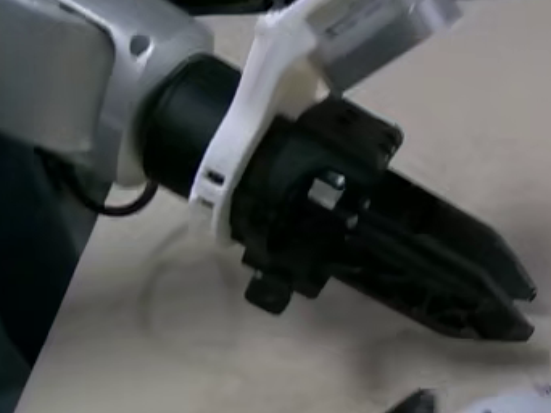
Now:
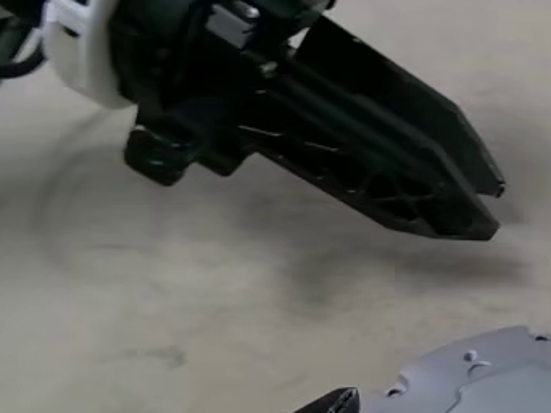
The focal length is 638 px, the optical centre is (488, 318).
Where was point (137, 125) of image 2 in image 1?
[241, 255]
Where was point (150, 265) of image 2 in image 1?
[236, 359]
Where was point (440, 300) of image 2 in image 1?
[481, 385]
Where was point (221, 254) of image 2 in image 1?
[295, 348]
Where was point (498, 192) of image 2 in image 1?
[531, 297]
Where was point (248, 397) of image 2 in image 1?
out of view
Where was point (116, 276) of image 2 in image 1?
[209, 369]
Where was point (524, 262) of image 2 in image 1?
out of view
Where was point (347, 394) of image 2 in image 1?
on the gripper
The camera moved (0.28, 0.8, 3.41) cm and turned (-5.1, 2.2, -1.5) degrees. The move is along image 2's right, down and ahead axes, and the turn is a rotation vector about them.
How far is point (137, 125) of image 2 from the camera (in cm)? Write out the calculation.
Match in image 1: (241, 255)
Lens distortion: small
With the camera's turn undone = (241, 255) rotated by (5.1, -2.2, 1.5) degrees = (211, 189)
Shift in x = 211 − 137 = 74 px
Pixels from centre = 211 − 488 = -277 px
Depth = (focal length × move right − pixels from centre × move ahead) ÷ shift = (638 × 0.28 − (-277) × 3.41) ÷ 74 = (178.64 − (-944.57)) ÷ 74 = 1123.21 ÷ 74 = 15.2 cm
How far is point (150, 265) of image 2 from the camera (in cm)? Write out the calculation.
Match in image 1: (236, 359)
Lens distortion: small
With the camera's turn undone = (236, 359) rotated by (5.1, -2.2, 1.5) degrees = (207, 295)
Shift in x = 207 − 150 = 57 px
Pixels from centre = 207 − 488 = -281 px
Depth = (focal length × move right − pixels from centre × move ahead) ÷ shift = (638 × 0.28 − (-281) × 3.41) ÷ 57 = (178.64 − (-958.21)) ÷ 57 = 1136.85 ÷ 57 = 19.9 cm
